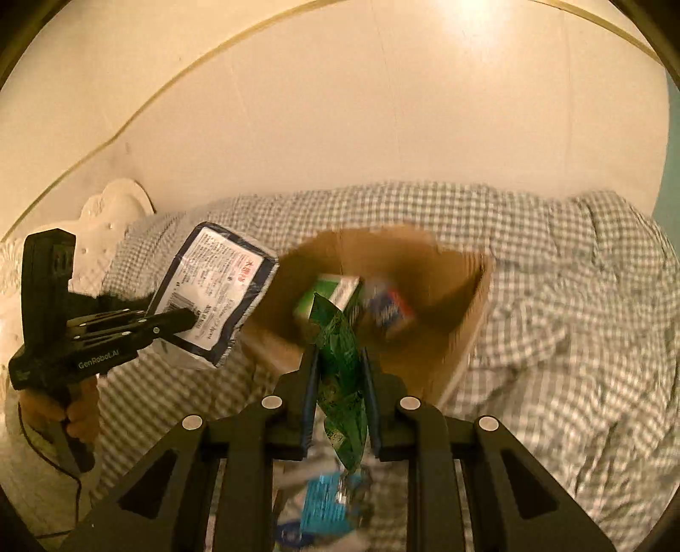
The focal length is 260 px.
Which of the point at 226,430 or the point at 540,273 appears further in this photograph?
the point at 540,273

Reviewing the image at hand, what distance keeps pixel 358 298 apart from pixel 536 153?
457 mm

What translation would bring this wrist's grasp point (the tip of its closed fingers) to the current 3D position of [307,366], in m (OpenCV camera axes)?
(-0.014, -0.003, -0.029)

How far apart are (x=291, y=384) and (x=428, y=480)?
0.06 metres

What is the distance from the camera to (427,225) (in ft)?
1.60

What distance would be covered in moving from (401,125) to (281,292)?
401mm

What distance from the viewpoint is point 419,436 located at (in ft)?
0.20

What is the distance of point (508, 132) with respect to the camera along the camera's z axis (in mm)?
362

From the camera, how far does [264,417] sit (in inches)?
2.75

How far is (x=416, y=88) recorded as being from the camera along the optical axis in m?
0.38

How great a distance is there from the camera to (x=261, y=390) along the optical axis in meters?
0.38

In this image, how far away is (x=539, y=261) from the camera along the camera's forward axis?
35.9 centimetres

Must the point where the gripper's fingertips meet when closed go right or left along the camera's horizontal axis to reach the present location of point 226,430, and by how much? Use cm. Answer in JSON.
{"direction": "left", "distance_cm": 3.6}

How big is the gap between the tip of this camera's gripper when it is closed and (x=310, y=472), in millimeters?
258

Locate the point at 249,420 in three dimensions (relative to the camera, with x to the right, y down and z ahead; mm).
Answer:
(-27, 41, 67)

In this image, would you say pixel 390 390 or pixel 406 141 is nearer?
pixel 390 390

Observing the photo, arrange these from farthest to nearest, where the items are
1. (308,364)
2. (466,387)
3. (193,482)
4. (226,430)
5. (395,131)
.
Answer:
(395,131) → (466,387) → (308,364) → (226,430) → (193,482)

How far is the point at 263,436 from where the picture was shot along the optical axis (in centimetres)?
6.2

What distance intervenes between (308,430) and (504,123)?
55.4 centimetres

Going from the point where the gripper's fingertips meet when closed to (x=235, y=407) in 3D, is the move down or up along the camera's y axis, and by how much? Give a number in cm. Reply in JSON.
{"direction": "down", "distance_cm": 15.9}

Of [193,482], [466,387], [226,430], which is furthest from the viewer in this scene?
[466,387]

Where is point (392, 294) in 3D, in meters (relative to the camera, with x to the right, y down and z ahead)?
(0.077, 0.016, 0.377)

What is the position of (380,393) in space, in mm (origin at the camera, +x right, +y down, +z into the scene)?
(14, 39, 86)

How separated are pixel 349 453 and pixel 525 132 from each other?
56.5 cm

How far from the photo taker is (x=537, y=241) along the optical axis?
1.200 feet

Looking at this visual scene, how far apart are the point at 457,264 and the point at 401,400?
0.935 ft

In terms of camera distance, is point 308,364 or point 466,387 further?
point 466,387
